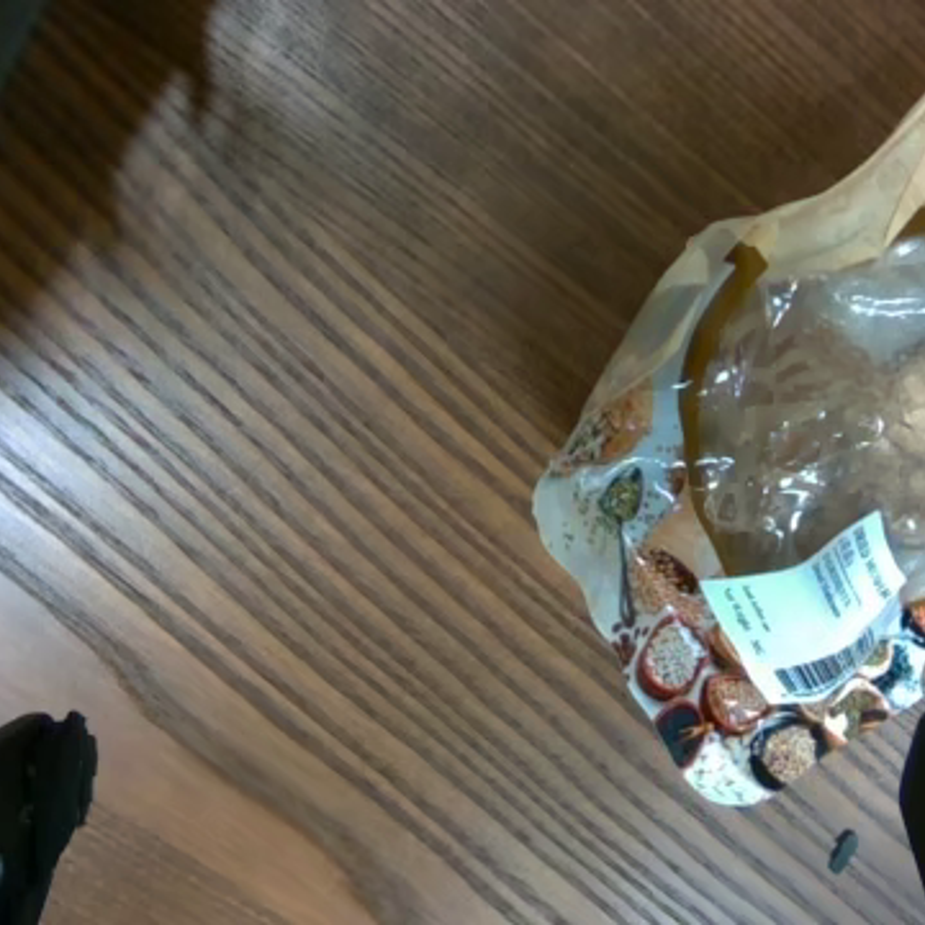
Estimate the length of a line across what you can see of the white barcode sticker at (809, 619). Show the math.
True size ≈ 3.8 cm
Endpoints: (735, 649), (902, 583)
Size in the image = √((902 - 735)² + (649 - 583)²) = 180 px
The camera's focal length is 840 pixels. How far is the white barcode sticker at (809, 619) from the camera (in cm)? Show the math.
Distance = focal length · true size / size in the image = 840 · 3.8 / 180 = 17.7 cm
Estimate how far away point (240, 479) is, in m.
0.193
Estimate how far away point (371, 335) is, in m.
0.184
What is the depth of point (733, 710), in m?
0.197
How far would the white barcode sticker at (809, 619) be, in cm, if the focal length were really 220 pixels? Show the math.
Distance = focal length · true size / size in the image = 220 · 3.8 / 180 = 4.6 cm
